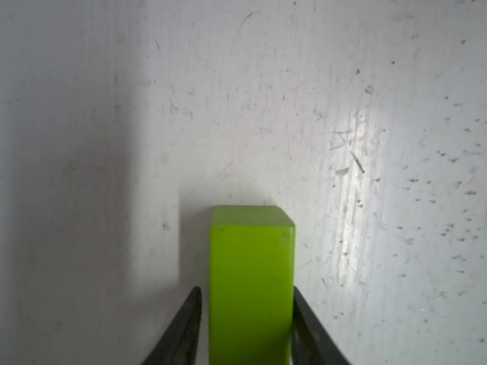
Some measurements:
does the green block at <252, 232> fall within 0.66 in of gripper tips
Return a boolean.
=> False
